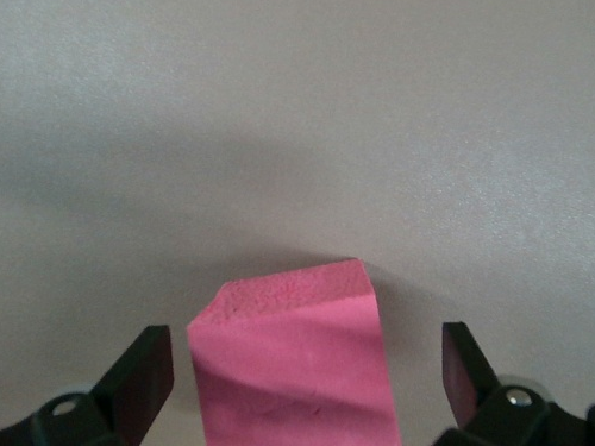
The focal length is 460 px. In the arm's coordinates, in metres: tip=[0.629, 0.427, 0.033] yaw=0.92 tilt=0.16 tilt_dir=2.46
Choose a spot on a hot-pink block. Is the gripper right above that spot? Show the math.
Hot-pink block: pixel (286, 345)
Where the gripper would land: (308, 329)
Offset right in the picture ≈ -0.005 m
Offset up in the picture ≈ 0.003 m
Picture right, in the arm's axes = (cos(yaw), sin(yaw)) = (cos(0.92), sin(0.92)) = (0.606, 0.796)
Picture up, in the arm's axes = (-sin(yaw), cos(yaw)) = (-0.796, 0.606)
Move = offset right · picture right + offset up · picture up = -0.005 · (0.606, 0.796) + 0.003 · (-0.796, 0.606) = (-0.005, -0.002) m
Goal = tip + move = (0.629, 0.427) + (-0.005, -0.002) = (0.624, 0.425) m
Length of the move = √((-0.005)² + (-0.002)²) = 0.005 m
Lined up (within 0.02 m)? 0.005 < 0.02, so yes
